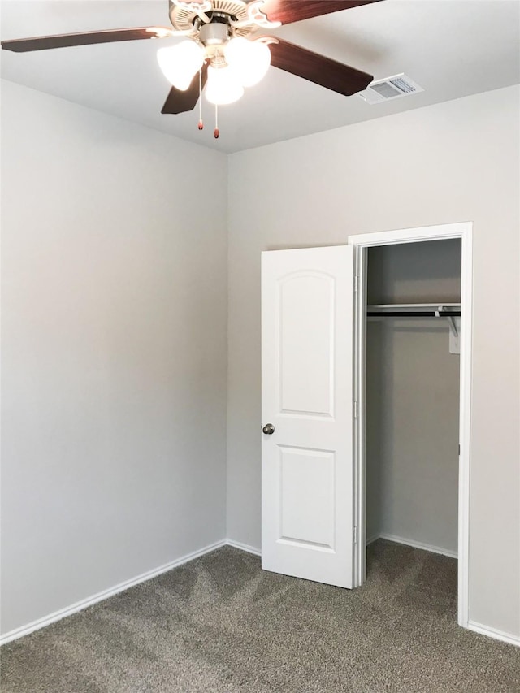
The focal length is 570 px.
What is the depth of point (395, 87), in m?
2.877
